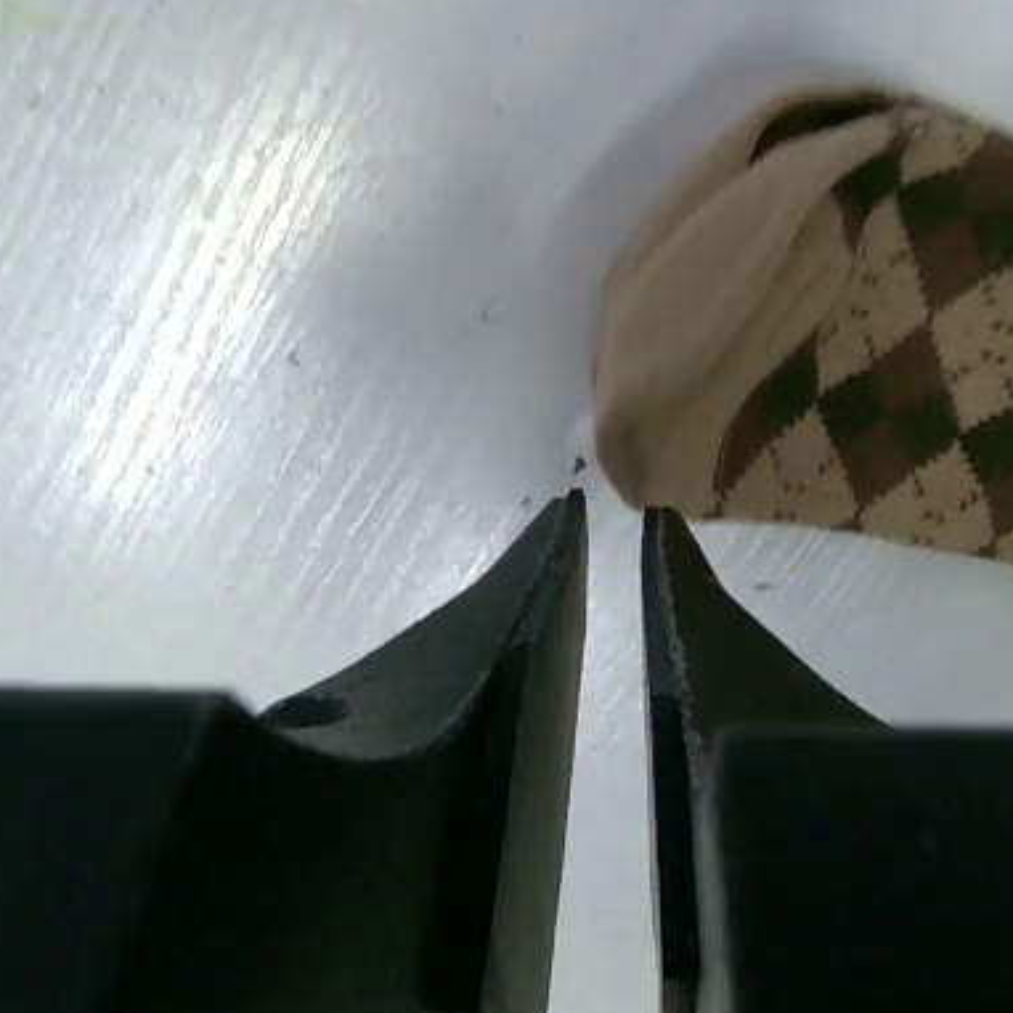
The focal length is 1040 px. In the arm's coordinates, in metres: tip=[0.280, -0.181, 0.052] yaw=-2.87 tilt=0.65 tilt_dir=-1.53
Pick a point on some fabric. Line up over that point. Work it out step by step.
Fabric: pixel (887, 322)
Going straight down, the gripper lands at: (592, 458)
Gap right in the image: about 0.055 m
Gap up in the image: about 0.021 m
Image right, in the arm's axes = (cos(yaw), sin(yaw)) = (cos(-2.87), sin(-2.87)) = (-0.963, -0.268)
Image up, in the arm's axes = (-sin(yaw), cos(yaw)) = (0.268, -0.963)
Move = gap right * image right + gap up * image up = 0.055 * (-0.963, -0.268) + 0.021 * (0.268, -0.963) = (-0.047, -0.035) m
New position = tip + move = (0.280, -0.181) + (-0.047, -0.035) = (0.233, -0.216) m
Distance to move = sqrt((-0.047)^2 + (-0.035)^2) = 0.059 m
Already lined up (within 0.02 m)? 0.059 >= 0.02, so no
